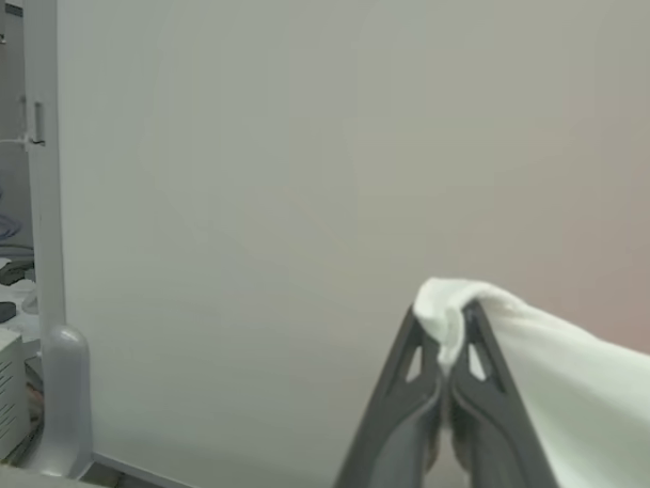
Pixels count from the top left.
I'd like the distance from the camera to the pale partition wall at (597,125).
(a) 56 millimetres
(b) 178 millimetres
(c) 317 millimetres
(d) 100 millimetres
c
quick check: the spot at pixel (573,27) or the metal post at (43,180) closer to cam?
(a) the spot at pixel (573,27)
(b) the metal post at (43,180)
a
is the spot at pixel (386,207) further away than 500 millimetres from cam
(a) Yes
(b) No
b
Tell me the distance between the metal post at (43,180) and the pale partition wall at (597,125).
(a) 435 millimetres
(b) 214 millimetres
a
